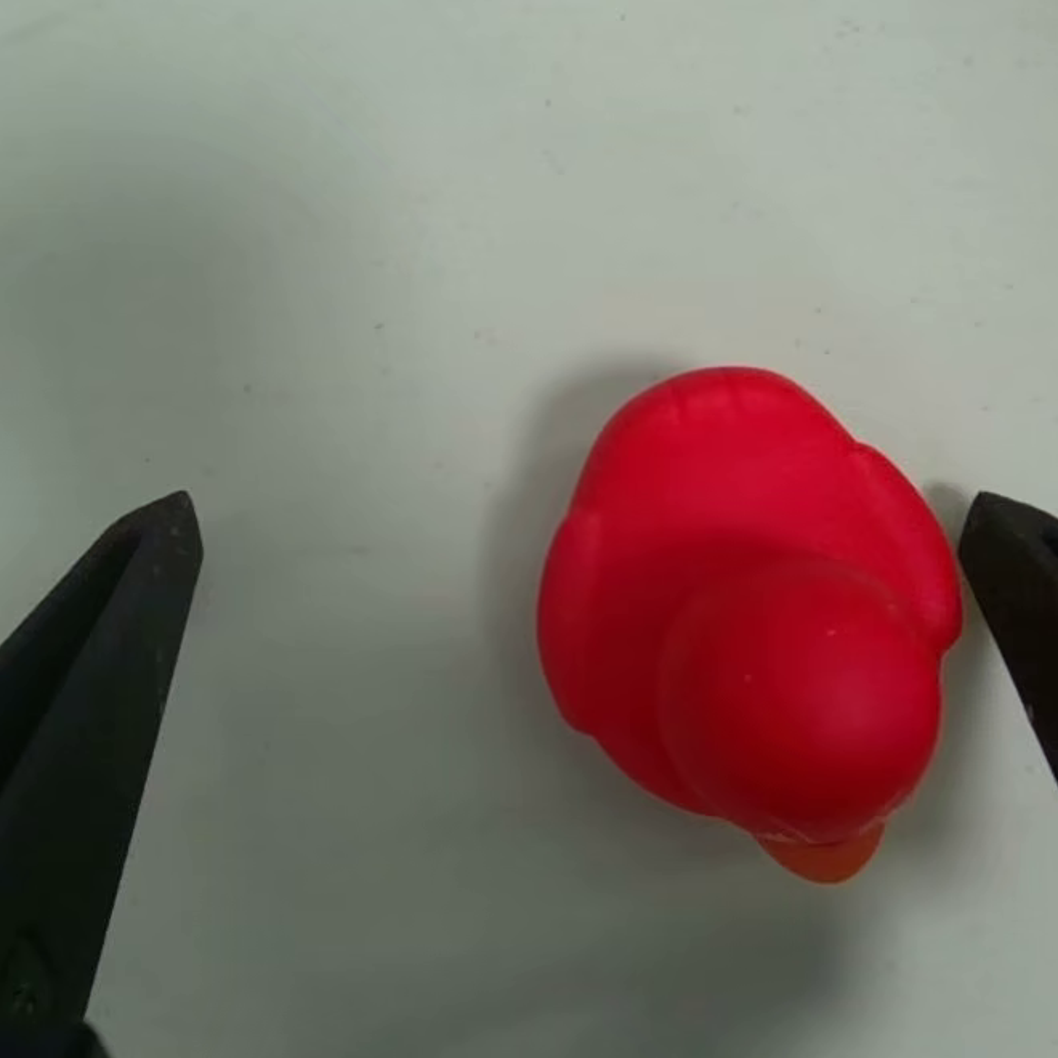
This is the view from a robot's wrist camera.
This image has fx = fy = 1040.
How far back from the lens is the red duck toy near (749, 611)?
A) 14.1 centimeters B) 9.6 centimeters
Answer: B) 9.6 centimeters
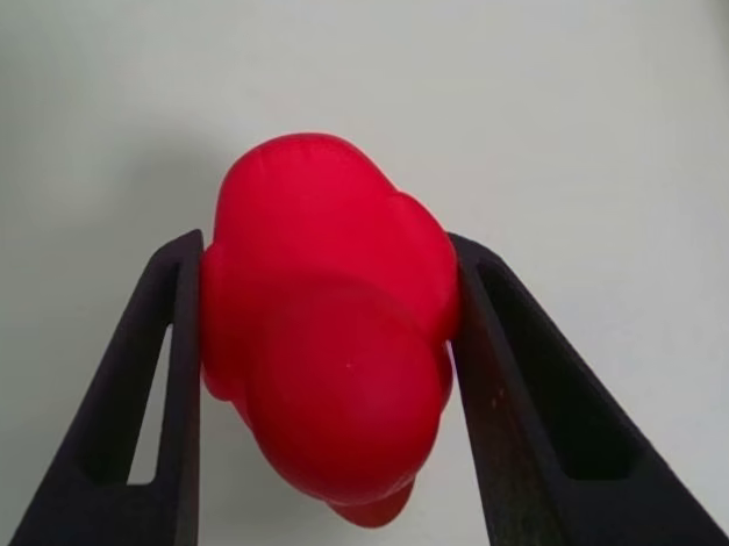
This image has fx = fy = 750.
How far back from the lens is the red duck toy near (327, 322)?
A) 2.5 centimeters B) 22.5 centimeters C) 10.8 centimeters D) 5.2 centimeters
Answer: C) 10.8 centimeters
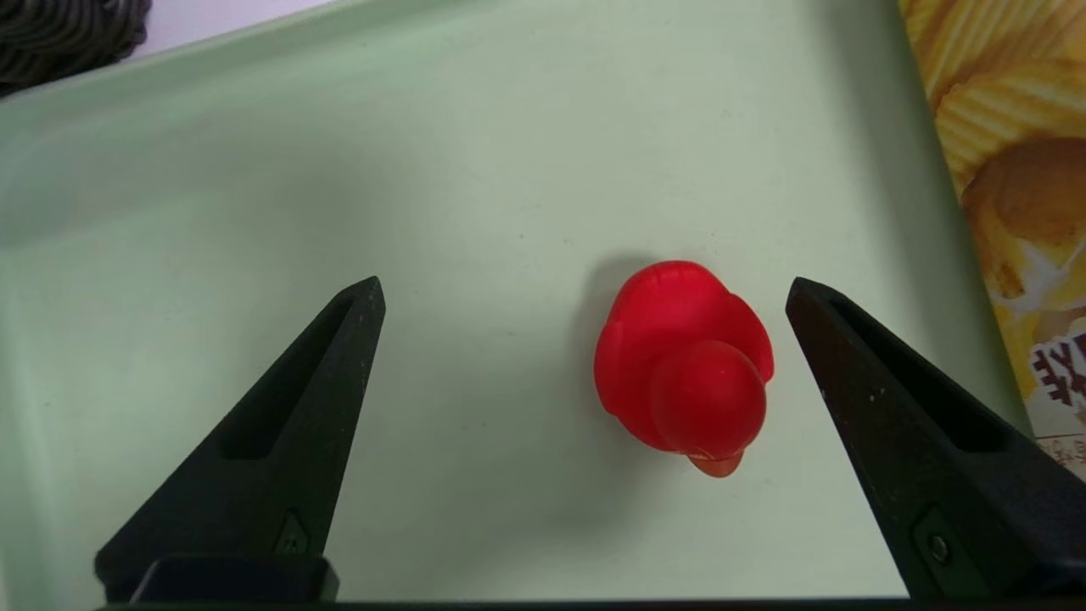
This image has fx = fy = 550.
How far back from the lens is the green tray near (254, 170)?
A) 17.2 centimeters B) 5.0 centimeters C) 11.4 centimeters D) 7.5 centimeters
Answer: A) 17.2 centimeters
